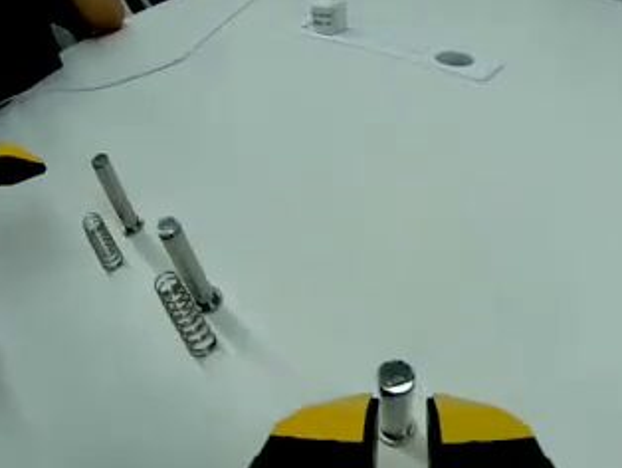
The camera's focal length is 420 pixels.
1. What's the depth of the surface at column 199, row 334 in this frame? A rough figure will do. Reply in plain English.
The distance between the camera and the surface at column 199, row 334 comes out to 20 centimetres.
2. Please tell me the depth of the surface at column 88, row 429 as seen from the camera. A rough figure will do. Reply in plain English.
The z-distance from the camera to the surface at column 88, row 429 is 17 centimetres.
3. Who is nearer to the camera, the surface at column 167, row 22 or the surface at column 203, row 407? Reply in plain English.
For the surface at column 167, row 22 versus the surface at column 203, row 407, closer to the camera is the surface at column 203, row 407.
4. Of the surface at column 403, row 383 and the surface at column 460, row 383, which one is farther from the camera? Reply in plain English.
In this photo, of the surface at column 460, row 383 and the surface at column 403, row 383, the more distant one is the surface at column 460, row 383.
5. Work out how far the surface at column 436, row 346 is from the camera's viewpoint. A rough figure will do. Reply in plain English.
Along the camera's viewing axis, the surface at column 436, row 346 is 18 centimetres out.
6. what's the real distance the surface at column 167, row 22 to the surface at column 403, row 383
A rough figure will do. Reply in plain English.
The surface at column 167, row 22 and the surface at column 403, row 383 sit about 70 centimetres from each other.
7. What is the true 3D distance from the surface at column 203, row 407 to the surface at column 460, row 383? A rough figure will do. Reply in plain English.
The Euclidean distance from the surface at column 203, row 407 to the surface at column 460, row 383 measures 12 centimetres.
